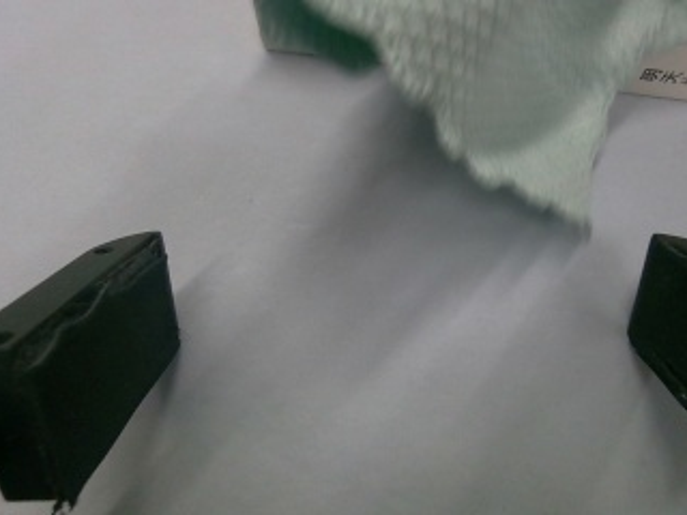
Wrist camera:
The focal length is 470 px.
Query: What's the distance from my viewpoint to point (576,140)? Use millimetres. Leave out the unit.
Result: 96
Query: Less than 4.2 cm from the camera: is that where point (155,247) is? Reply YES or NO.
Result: NO.
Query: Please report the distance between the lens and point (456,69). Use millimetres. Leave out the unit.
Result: 74
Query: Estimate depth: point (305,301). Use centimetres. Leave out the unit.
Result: 9.9
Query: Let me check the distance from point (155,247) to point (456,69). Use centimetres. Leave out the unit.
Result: 5.8
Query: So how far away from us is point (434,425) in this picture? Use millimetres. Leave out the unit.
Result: 88
